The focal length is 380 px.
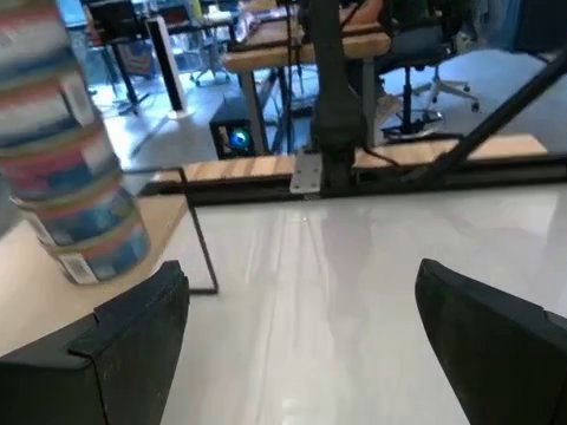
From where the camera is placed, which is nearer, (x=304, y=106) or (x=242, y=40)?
(x=242, y=40)

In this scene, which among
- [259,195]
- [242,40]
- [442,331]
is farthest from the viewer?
[242,40]

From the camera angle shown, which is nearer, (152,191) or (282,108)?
(152,191)

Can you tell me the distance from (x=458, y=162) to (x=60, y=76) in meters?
0.538

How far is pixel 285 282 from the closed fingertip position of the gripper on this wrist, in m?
0.395

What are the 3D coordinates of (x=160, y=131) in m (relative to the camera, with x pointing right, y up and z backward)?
(-1.087, 0.709, -3.313)

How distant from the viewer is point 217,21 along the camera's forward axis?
3481mm

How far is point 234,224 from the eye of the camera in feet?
2.053

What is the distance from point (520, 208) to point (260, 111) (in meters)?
1.647

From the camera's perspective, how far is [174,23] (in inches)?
140.04

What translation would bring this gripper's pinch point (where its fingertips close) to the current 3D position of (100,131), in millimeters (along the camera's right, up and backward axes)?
(-144, 82, -174)

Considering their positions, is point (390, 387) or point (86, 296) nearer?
point (86, 296)

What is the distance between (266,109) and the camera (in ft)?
8.681

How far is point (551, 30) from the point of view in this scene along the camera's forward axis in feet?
11.278

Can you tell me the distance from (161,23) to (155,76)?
92.3 cm

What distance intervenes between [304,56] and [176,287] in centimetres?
177.0

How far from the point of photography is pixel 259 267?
20.85 inches

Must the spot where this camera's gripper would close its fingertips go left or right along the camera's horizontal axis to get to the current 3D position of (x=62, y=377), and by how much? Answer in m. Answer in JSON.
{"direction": "left", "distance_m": 0.036}

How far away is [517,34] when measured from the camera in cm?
355.8

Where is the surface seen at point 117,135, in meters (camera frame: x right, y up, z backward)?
(-1.509, 0.702, -3.404)

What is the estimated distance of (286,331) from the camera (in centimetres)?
43.2

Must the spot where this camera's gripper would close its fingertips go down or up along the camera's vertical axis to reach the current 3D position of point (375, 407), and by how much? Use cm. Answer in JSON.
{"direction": "down", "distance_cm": 15.7}

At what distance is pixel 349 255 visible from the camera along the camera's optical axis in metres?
0.523

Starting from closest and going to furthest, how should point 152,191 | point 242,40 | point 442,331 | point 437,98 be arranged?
1. point 442,331
2. point 152,191
3. point 242,40
4. point 437,98

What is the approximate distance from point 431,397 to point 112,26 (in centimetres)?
400.9

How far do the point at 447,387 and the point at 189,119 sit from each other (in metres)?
3.390

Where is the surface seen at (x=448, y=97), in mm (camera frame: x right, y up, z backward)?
(1252, 878, -2969)
